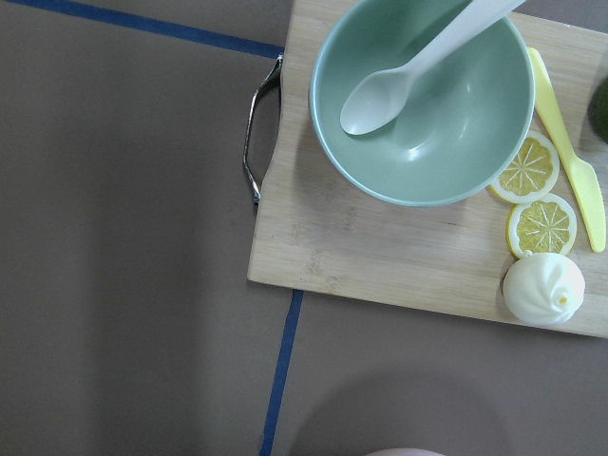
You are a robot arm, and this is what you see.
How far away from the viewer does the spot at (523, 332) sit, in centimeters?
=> 37.0 centimeters
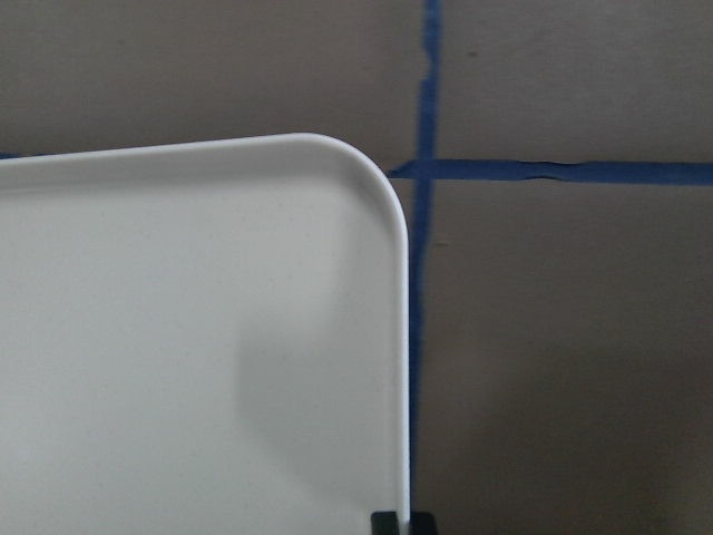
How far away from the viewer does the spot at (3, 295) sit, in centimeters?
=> 21.9 centimeters
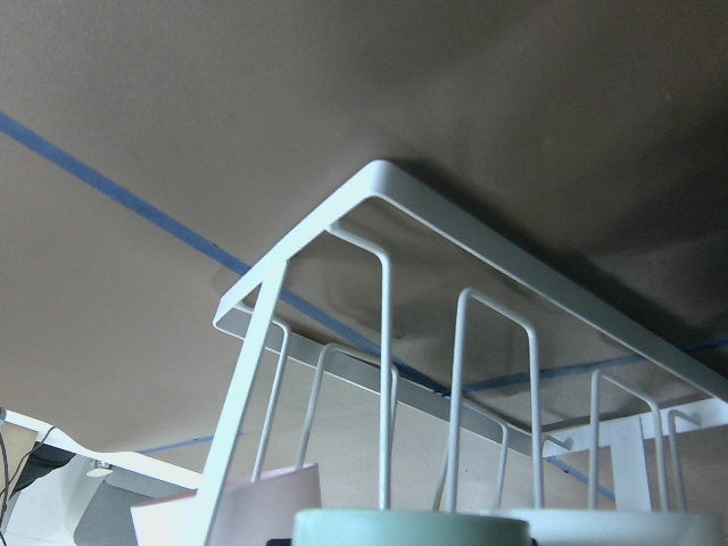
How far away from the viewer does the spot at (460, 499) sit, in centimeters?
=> 52.1 centimeters
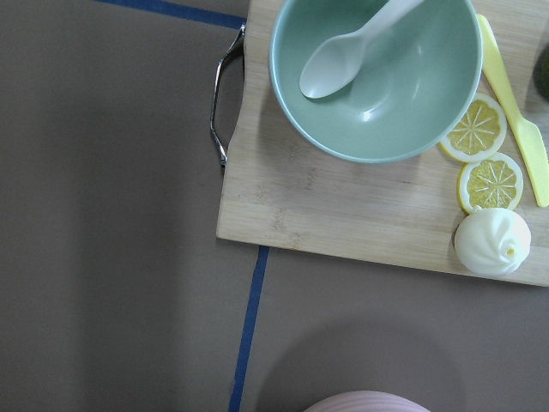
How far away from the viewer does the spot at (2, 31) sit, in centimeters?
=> 31.4 centimeters
